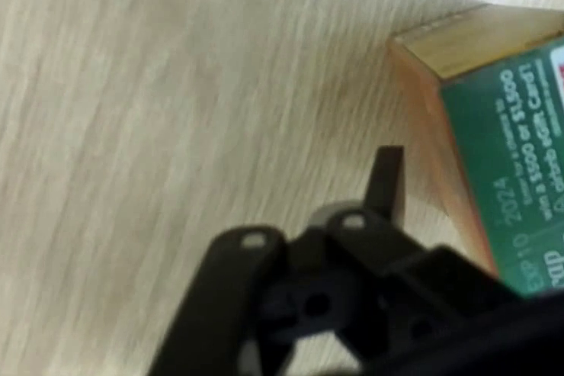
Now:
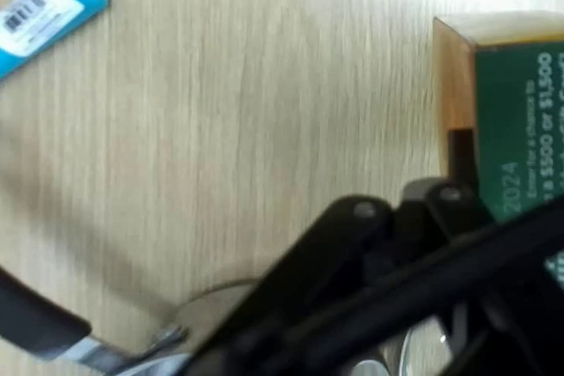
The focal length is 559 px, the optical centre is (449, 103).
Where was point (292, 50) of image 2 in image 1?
[173, 109]
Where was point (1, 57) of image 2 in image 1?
out of view
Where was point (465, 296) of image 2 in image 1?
on the gripper
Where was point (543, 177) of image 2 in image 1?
moved
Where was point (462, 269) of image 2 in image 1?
on the gripper
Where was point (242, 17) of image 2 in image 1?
[109, 48]
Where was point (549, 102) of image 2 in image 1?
moved
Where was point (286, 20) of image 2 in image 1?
[175, 67]
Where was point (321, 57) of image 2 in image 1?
[213, 127]
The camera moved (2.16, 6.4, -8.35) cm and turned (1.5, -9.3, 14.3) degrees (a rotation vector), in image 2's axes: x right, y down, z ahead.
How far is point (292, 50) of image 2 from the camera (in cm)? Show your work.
Same point in image 1: (173, 109)
Lens distortion: small
With the camera's turn undone = (173, 109) rotated by (-1.5, 9.3, -14.3) degrees = (288, 176)
Parallax in y = 176 - 50 = 126 px
Pixels from centre = 176 - 103 = 73 px
Depth = (focal length * move down - pixels from centre * move ahead) / parallax = (559 * 6.4 - 73 * (-8.35)) / 126 = (3577.6 - (-609.55)) / 126 = 4187.15 / 126 = 33.2 cm
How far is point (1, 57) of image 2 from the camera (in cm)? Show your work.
Same point in image 1: out of view, so can't triangulate
Depth by eye ≈ 29.3 cm
